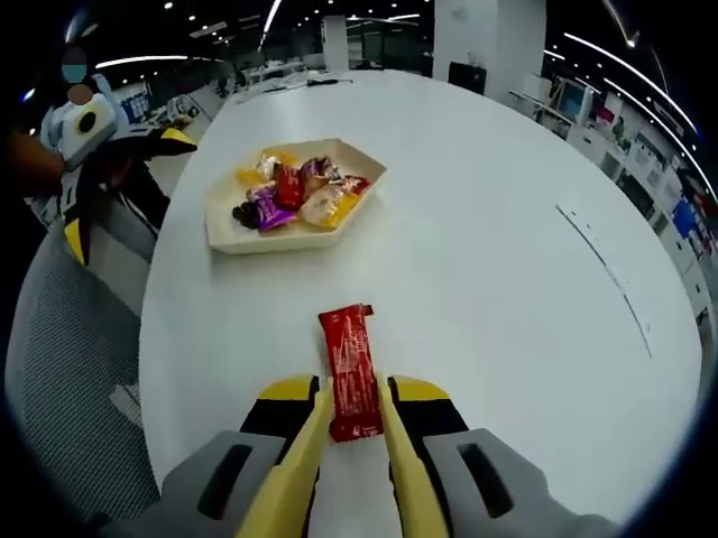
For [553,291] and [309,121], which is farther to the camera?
[309,121]

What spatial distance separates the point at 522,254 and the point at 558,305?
6.8 cm

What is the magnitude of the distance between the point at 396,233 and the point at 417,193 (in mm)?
78

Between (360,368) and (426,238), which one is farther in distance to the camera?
(426,238)

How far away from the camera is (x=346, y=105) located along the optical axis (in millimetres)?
524

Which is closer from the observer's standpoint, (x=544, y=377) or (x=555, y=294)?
(x=544, y=377)

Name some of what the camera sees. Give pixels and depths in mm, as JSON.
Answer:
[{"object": "smooth matt white table", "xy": [484, 280], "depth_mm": 193}, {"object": "white worktop", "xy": [484, 258], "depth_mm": 208}]

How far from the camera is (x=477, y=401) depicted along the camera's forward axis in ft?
0.442

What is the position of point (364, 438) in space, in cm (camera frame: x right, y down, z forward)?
(0.6, 10.7, 12.8)

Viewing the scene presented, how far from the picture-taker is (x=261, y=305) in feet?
0.620

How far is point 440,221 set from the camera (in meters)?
0.239

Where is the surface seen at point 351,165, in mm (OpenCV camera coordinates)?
(-4, -140, 284)

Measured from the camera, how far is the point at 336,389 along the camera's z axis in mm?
129

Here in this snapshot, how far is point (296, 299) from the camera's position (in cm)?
19.1

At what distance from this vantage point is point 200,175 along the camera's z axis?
34.7cm

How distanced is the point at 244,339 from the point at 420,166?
309 mm

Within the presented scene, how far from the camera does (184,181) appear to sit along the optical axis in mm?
347

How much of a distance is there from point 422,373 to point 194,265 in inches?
9.77
